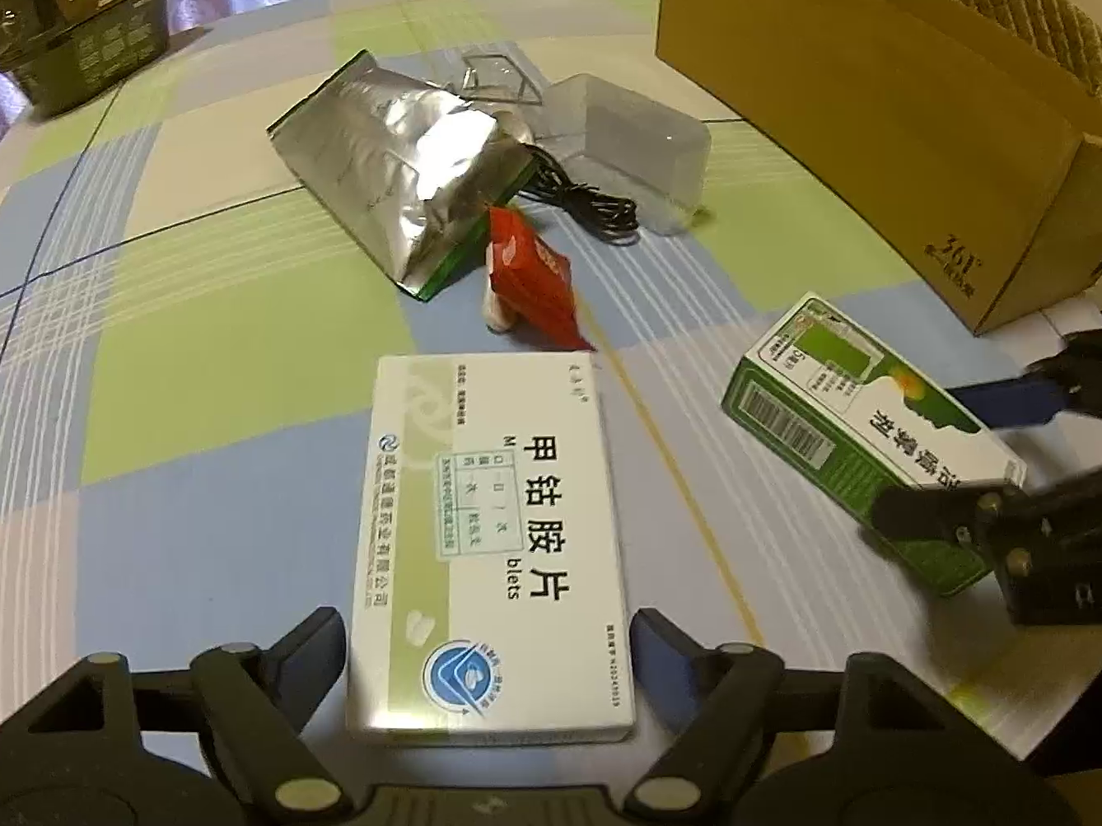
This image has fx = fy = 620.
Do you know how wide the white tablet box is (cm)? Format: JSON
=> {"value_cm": 6.6}
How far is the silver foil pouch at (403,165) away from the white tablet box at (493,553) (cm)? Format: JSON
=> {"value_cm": 18.0}
